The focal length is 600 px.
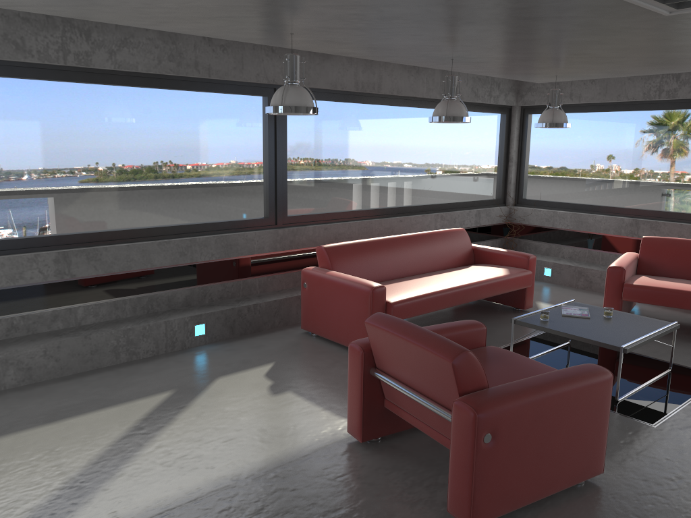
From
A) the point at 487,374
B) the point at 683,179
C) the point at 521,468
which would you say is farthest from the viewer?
the point at 683,179

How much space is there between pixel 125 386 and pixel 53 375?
636mm

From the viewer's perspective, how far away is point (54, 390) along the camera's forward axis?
14.9 ft

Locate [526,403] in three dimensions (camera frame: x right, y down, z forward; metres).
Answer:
(0.89, 0.71, 2.94)

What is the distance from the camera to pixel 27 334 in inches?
192

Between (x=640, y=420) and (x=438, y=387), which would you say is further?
(x=640, y=420)

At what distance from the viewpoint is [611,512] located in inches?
123

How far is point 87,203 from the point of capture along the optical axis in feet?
17.0

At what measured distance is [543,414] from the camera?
119 inches

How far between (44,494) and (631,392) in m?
4.09

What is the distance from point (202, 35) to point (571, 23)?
257 centimetres

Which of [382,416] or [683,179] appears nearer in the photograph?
[382,416]

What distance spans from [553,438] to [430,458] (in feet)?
2.72

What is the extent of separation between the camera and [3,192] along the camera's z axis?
15.6ft

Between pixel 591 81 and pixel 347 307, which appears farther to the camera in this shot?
pixel 591 81

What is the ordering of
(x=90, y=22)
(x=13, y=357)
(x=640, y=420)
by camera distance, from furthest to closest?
1. (x=90, y=22)
2. (x=13, y=357)
3. (x=640, y=420)

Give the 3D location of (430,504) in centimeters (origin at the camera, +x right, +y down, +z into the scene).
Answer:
(45, 130, 317)

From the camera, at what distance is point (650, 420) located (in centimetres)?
419

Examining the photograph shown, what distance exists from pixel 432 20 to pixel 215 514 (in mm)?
3139

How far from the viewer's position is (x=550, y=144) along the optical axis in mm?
8725

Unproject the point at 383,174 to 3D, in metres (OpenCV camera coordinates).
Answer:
(0.48, -1.06, 7.48)

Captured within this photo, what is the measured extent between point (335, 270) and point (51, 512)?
3337mm

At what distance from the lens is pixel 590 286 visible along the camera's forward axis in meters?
7.90
